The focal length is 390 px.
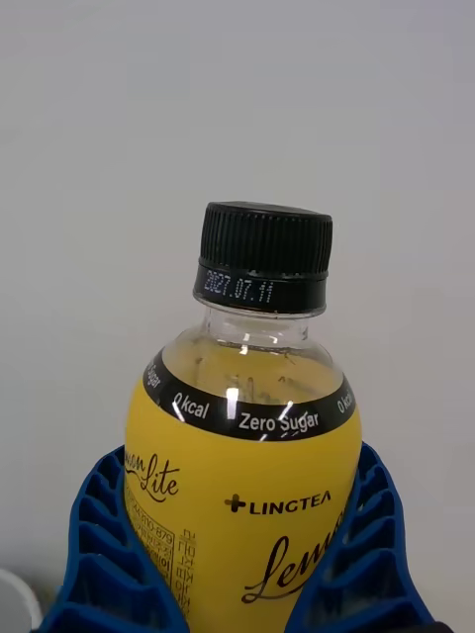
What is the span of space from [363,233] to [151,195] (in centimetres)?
13.2

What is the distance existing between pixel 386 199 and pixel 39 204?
21.7cm

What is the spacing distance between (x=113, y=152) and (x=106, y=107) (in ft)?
0.094

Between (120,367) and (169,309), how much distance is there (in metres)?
0.052

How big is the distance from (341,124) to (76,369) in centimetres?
22.8

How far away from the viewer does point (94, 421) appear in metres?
0.264

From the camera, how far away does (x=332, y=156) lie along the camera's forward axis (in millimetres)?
231

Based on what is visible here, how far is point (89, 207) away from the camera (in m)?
0.241

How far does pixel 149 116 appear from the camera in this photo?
0.235 meters

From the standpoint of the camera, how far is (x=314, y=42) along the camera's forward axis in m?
0.228

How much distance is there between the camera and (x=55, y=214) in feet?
0.802

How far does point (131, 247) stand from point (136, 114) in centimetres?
8.1

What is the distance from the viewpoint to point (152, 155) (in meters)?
0.236

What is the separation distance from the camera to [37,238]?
24.9 centimetres

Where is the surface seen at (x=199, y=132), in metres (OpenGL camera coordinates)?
(-0.022, 0.112, -0.233)

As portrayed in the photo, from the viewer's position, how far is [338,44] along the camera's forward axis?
227 mm

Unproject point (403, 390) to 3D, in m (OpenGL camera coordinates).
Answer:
(0.105, -0.046, -0.244)

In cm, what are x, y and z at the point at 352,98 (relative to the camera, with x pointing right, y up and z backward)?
(6.9, 13.0, -22.9)
